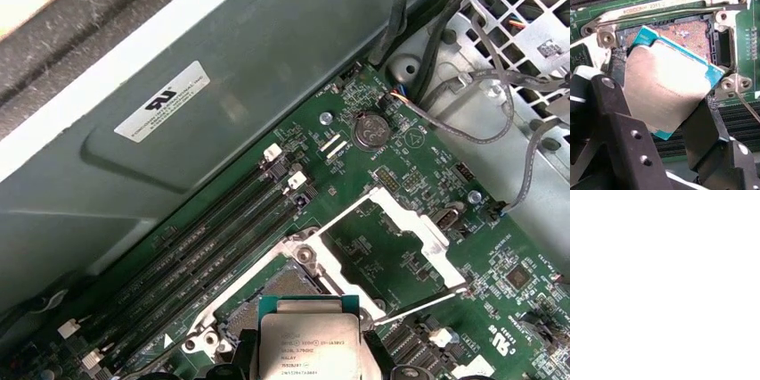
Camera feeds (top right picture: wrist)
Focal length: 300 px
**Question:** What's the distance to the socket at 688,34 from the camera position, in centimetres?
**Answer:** 18.6 cm.

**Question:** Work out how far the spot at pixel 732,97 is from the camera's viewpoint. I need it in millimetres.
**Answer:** 214 mm.

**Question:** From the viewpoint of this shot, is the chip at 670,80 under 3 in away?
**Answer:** No.

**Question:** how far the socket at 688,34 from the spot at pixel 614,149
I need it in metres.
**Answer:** 0.122 m.

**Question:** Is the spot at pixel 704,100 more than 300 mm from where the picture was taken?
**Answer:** No.

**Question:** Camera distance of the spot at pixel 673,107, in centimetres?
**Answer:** 15.4 cm.

